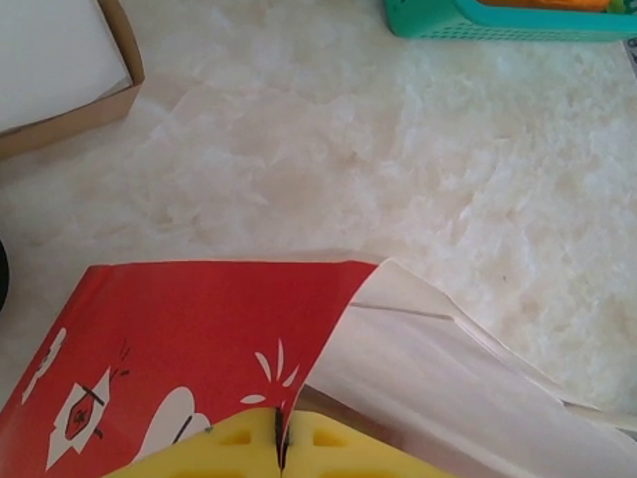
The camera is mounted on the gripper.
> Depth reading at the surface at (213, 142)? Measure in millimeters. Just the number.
370
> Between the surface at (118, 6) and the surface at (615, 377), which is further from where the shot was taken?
surface at (615, 377)
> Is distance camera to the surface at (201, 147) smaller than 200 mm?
nope
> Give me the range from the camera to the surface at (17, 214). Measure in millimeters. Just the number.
306
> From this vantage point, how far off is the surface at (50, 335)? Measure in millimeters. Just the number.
297
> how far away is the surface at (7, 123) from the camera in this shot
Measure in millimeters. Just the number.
268
